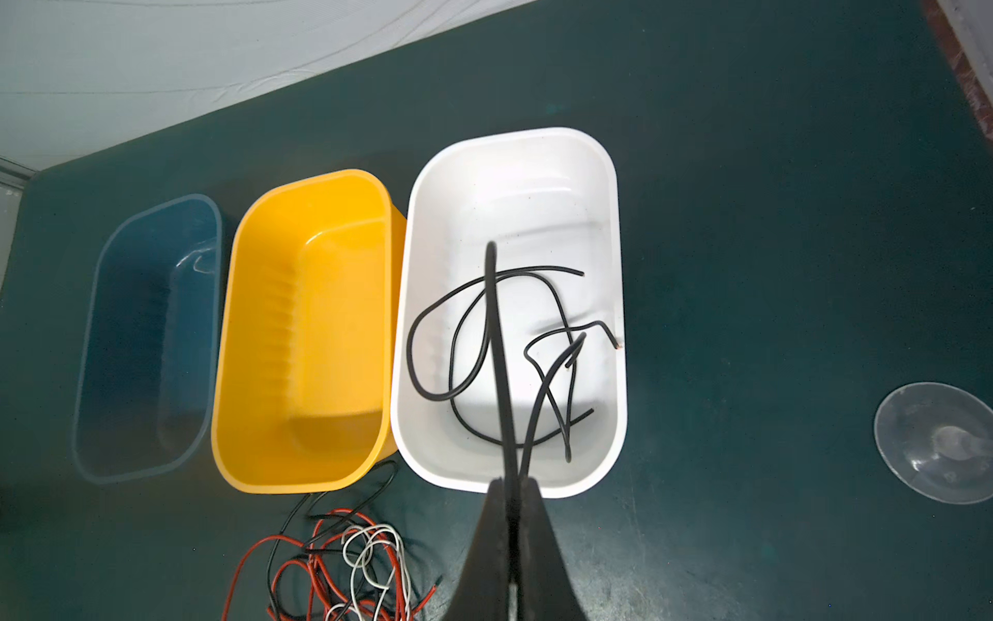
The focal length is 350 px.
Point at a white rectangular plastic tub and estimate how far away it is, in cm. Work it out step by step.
Pixel: (612, 241)
Opposite edges: (400, 313), (623, 313)
Apparent size = 623 - 400 = 223 px
Actual size ≈ 16.8 cm
Depth = focal length · actual size / apparent size = 350 · 16.8 / 223 = 26.4 cm
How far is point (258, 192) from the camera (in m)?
0.438
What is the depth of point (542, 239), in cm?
32.4
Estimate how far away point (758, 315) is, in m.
0.270
